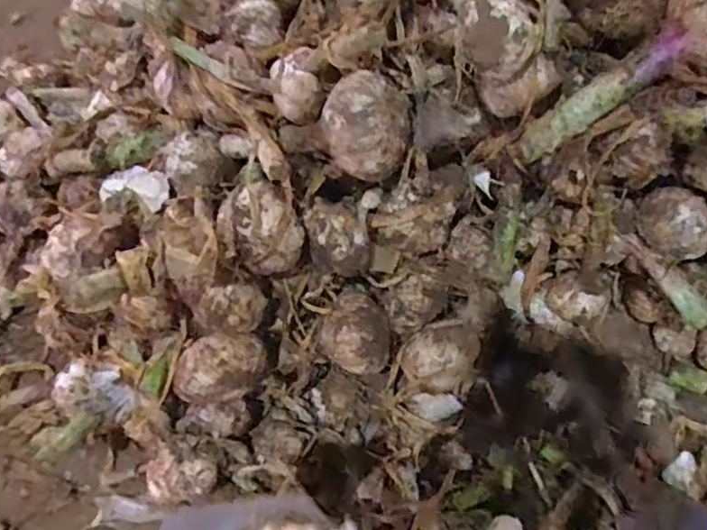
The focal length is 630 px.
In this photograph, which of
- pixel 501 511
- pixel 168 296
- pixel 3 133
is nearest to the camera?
pixel 168 296

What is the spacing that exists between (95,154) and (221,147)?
99 millimetres

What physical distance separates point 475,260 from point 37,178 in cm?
34.7

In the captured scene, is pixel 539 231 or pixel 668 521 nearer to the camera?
pixel 668 521

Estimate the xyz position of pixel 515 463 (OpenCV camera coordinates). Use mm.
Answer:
(121, 148, 462)

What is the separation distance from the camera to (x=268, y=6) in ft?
1.413

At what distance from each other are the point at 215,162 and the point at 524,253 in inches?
9.05

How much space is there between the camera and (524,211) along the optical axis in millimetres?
442

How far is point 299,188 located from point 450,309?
0.475ft

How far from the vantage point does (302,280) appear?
0.421 meters

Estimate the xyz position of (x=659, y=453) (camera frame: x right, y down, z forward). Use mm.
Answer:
(233, 144, 466)

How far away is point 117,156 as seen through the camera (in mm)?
454

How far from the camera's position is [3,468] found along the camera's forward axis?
0.487 metres

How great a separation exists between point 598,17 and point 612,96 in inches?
1.98

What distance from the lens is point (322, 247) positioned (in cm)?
38.6

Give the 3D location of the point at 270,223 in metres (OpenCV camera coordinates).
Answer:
(-0.047, -0.024, 0.368)

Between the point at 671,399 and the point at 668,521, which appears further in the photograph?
the point at 671,399

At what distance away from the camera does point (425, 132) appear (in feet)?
1.272

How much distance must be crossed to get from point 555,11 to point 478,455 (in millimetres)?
310

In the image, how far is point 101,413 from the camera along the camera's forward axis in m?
0.431

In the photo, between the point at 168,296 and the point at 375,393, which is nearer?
the point at 168,296

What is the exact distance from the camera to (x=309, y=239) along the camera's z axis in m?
0.391

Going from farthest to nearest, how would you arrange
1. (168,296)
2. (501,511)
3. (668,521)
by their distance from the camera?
(501,511) → (168,296) → (668,521)
